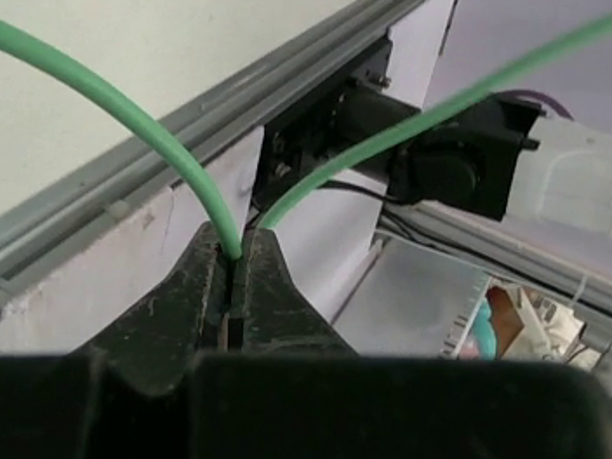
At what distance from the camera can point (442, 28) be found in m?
0.73

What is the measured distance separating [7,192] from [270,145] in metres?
0.22

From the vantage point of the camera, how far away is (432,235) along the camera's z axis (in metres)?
0.83

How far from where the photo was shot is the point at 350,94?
0.51 m

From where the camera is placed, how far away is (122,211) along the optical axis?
0.33 meters

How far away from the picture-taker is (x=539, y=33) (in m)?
0.70

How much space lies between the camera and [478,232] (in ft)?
2.67

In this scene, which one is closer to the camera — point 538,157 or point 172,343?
point 172,343

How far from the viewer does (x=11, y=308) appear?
0.908ft

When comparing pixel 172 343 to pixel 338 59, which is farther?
pixel 338 59

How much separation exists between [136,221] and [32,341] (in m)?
0.07

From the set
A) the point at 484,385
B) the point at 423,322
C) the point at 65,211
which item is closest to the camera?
the point at 484,385

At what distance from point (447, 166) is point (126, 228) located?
22.2cm

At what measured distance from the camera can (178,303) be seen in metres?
0.10

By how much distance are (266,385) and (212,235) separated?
102 millimetres

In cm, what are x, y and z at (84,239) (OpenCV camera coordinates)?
(-10.1, 0.4, 30.7)

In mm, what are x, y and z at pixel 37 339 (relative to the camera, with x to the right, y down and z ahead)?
(-120, 49, 303)
